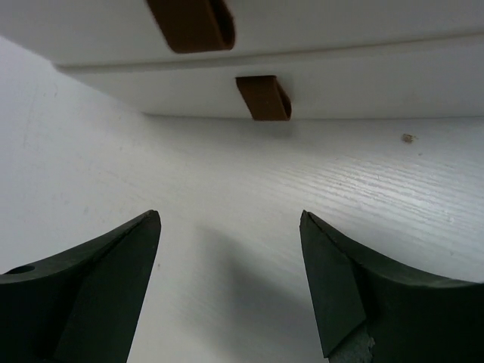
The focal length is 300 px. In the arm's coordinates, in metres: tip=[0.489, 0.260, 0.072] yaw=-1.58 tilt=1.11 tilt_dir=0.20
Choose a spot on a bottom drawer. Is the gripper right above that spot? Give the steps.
Bottom drawer: at (417, 79)
Where the gripper would land: (260, 223)
Gap right in the image ≈ 0.087 m
Gap up in the image ≈ 0.056 m
Image right, in the arm's axes = (cos(yaw), sin(yaw)) = (cos(-1.58), sin(-1.58)) = (-0.009, -1.000)
Image up, in the arm's axes = (-sin(yaw), cos(yaw)) = (1.000, -0.009)
Move = gap right × image right + gap up × image up = 0.087 × (-0.009, -1.000) + 0.056 × (1.000, -0.009) = (0.055, -0.088) m
New position = tip + move = (0.489, 0.260) + (0.055, -0.088) = (0.544, 0.172) m
Distance to move = √(0.055² + (-0.088)²) = 0.104 m
Lined up (within 0.02 m)? 0.104 ≥ 0.02, so no
